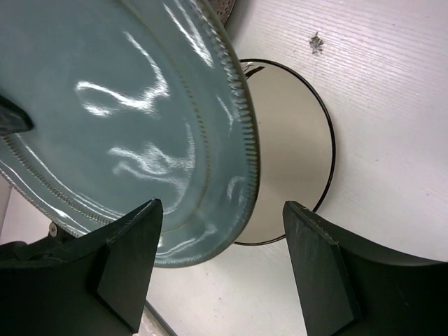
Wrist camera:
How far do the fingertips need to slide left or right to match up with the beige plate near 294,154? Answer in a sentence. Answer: Lining my fingers up with the beige plate near 294,154 takes a sideways move of 7.7 cm right.
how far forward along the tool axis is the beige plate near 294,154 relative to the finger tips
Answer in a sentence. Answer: The approach-axis offset between the TCP and the beige plate near 294,154 is 12.4 cm.
